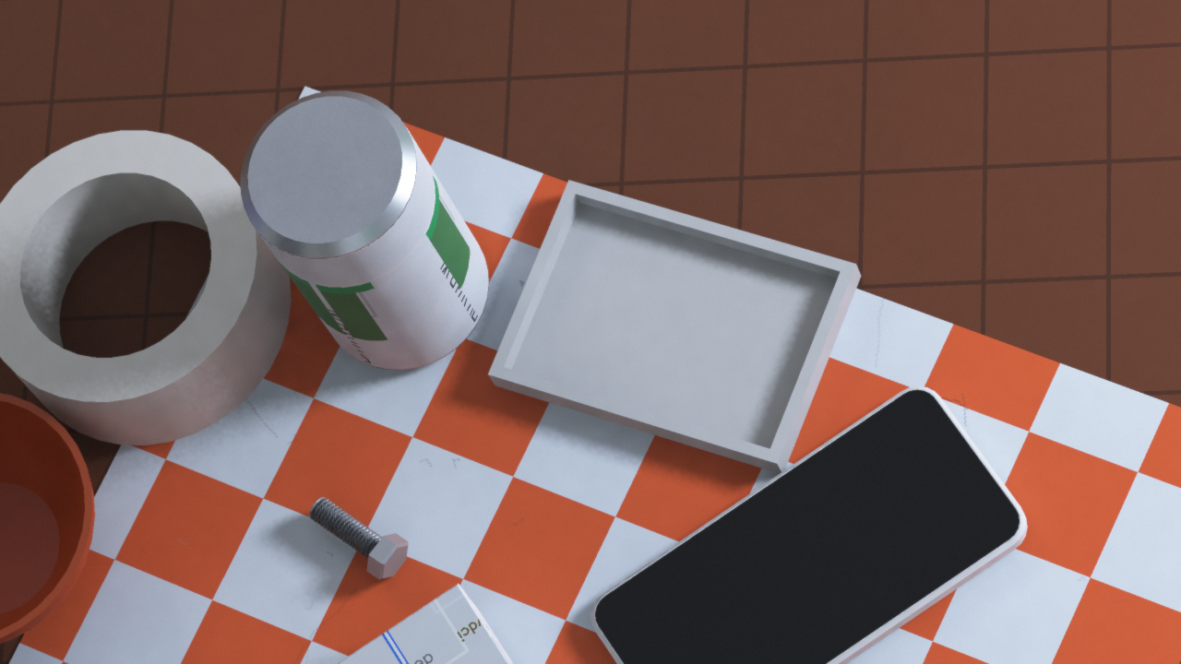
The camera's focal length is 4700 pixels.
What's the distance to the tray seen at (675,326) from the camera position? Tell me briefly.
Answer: Its depth is about 1.78 meters.
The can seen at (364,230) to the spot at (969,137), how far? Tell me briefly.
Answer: Around 0.25 meters.
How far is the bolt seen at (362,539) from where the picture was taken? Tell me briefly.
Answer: 1.76 meters or so.
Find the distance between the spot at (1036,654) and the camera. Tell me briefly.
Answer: That's 1.70 meters.
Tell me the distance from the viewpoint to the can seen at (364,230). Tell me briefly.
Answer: It's about 1.69 meters away.
